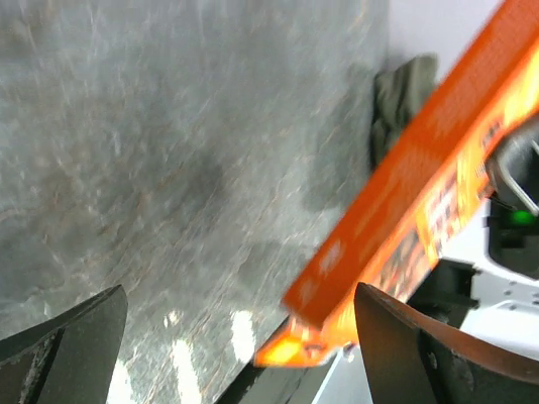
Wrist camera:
The distance from the camera to the orange Gillette pack is 154 millimetres.
Lining my fingers up with the orange Gillette pack takes a sideways move of 75 millimetres to the right.
